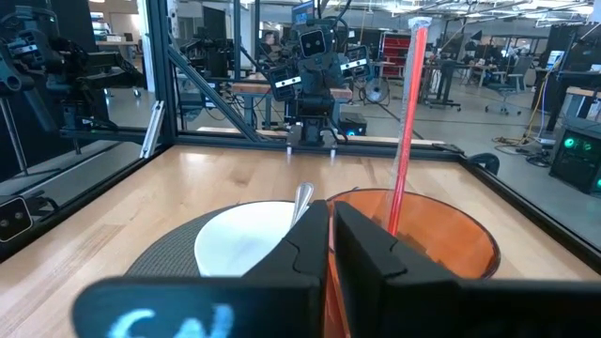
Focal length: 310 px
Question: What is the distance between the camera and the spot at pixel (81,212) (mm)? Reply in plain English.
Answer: The range from the camera to the spot at pixel (81,212) is 485 millimetres.

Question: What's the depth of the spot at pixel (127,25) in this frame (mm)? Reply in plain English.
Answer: The spot at pixel (127,25) lies at roughly 3310 millimetres from the camera.

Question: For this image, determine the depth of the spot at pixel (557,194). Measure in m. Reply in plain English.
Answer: The depth of the spot at pixel (557,194) is 2.525 metres.

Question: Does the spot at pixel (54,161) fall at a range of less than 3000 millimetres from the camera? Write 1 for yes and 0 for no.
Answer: 1

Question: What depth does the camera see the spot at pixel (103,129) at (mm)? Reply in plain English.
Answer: The spot at pixel (103,129) appears at a camera distance of 774 millimetres.

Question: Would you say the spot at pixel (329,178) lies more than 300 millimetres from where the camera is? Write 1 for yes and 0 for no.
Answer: 1

